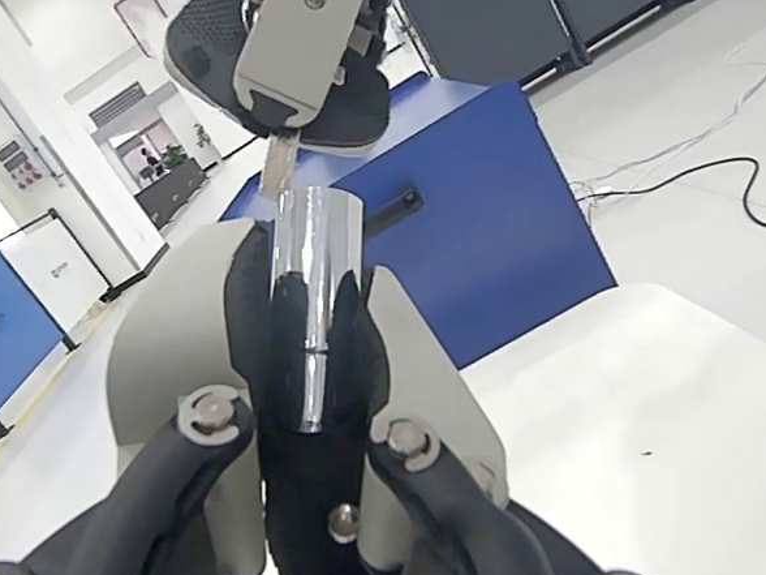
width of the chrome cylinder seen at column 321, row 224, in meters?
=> 0.016 meters
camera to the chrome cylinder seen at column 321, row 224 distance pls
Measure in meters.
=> 0.128 meters
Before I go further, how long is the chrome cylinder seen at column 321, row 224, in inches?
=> 2.0 inches
